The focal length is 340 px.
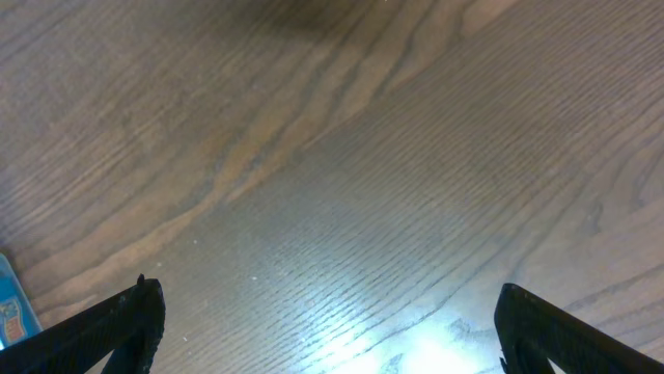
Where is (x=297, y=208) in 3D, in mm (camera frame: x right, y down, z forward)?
(-25, 18, 267)

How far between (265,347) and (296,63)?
231 millimetres

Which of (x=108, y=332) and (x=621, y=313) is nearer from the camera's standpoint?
(x=108, y=332)

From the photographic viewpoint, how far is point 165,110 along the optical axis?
26.4 centimetres

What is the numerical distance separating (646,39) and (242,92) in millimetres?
298

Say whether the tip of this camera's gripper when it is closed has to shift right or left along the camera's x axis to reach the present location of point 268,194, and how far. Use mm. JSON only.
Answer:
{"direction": "left", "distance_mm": 48}

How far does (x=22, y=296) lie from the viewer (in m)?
0.28

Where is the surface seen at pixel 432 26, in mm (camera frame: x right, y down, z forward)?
(76, -117, 248)

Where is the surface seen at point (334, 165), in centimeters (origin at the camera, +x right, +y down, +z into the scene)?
(0.4, -1.5, 26.2)

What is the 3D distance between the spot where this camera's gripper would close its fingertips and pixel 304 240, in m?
0.18

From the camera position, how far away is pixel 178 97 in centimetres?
26.3

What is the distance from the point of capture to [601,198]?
0.26 m

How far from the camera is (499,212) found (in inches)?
10.22

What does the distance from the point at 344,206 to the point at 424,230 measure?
0.215ft

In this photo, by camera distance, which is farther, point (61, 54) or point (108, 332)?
point (61, 54)

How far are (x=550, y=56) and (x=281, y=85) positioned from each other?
7.90 inches

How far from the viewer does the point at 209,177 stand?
26.8 centimetres

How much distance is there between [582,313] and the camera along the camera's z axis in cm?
26.5

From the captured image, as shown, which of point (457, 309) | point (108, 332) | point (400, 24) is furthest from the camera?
point (457, 309)

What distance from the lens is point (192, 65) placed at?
0.26 metres

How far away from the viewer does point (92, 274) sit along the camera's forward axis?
0.925 ft

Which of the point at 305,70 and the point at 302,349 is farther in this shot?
the point at 302,349

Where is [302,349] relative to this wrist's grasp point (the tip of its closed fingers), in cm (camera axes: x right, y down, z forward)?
(-2.2, 10.2, 18.5)

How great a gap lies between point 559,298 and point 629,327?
5.9cm

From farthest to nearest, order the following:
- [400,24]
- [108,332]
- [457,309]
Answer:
[457,309]
[400,24]
[108,332]

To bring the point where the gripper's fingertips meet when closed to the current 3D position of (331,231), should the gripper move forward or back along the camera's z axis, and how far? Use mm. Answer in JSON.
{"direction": "forward", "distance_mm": 173}

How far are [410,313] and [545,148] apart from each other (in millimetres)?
165
